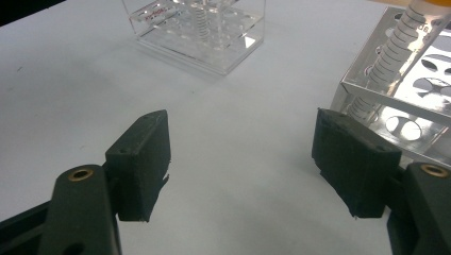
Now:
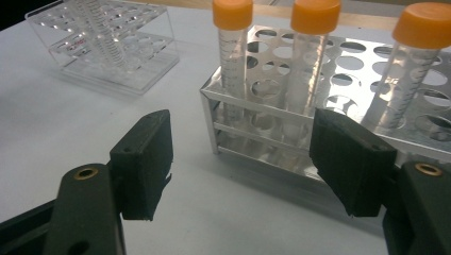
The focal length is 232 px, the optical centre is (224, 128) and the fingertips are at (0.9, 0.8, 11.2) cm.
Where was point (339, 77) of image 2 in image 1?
out of view
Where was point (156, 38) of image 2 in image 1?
[243, 14]
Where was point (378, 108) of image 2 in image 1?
out of view
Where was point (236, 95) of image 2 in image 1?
[384, 91]
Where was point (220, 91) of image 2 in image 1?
[365, 86]
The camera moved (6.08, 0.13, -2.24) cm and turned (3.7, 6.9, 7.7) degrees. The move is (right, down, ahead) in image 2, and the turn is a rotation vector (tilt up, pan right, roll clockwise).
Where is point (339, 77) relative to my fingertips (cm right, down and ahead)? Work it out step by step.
Match in image 1: out of view, so can't triangulate
Estimated depth: about 15.4 cm
Right of the camera = (x - centre x) * depth / focal length = (339 - 224) * 15.4 / 232 = 7.6 cm
Down from the camera = (y - centre y) * depth / focal length = (77 - 128) * 15.4 / 232 = -3.4 cm
From the fingertips = (right, down, depth) - fingertips = (7.6, -3.4, 15.4) - (0.9, 0.8, 11.2) = (6.7, -4.2, 4.2) cm
Is that point where the fingertips would close? no
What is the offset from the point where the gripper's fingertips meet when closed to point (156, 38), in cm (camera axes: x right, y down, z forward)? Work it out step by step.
Match in image 1: (243, 14)
Lens distortion: small
With the camera's turn undone = (243, 14) rotated by (-3.7, -6.9, -7.7) degrees = (201, 32)
Disparity in x = 201 - 156 = 45 px
Pixels from centre = 201 - 224 = -23 px
Depth = (focal length * move right - pixels from centre * move ahead) / disparity = (232 * 6.08 - (-23) * (-2.24)) / 45 = (1410.56 - 51.52) / 45 = 1359.04 / 45 = 30.2 cm
Right of the camera = (x - centre x) * depth / focal length = (156 - 224) * 30.2 / 232 = -8.9 cm
Down from the camera = (y - centre y) * depth / focal length = (38 - 128) * 30.2 / 232 = -11.7 cm
From the fingertips = (right, down, depth) - fingertips = (-8.9, -11.7, 30.2) - (0.9, 0.8, 11.2) = (-9.8, -12.5, 19.0) cm
Is that point where the fingertips would close? no
